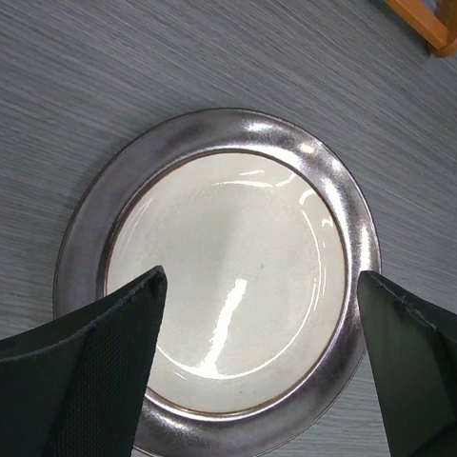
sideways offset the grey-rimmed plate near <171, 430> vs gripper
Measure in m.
0.058 meters to the left
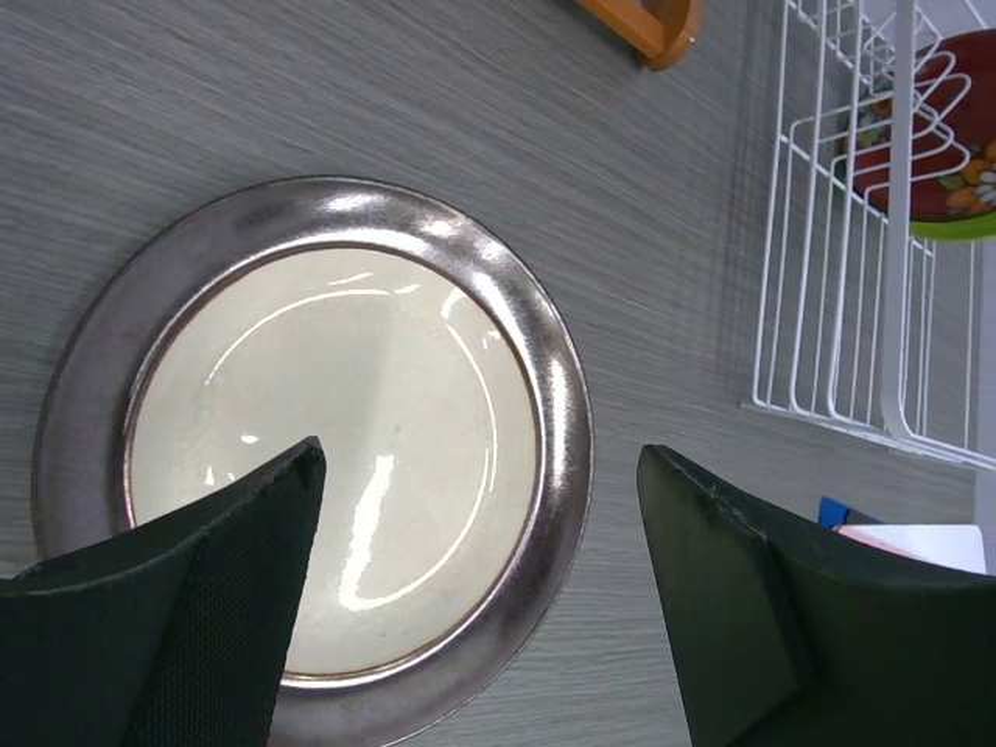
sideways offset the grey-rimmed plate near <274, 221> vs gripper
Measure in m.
0.079 meters to the left
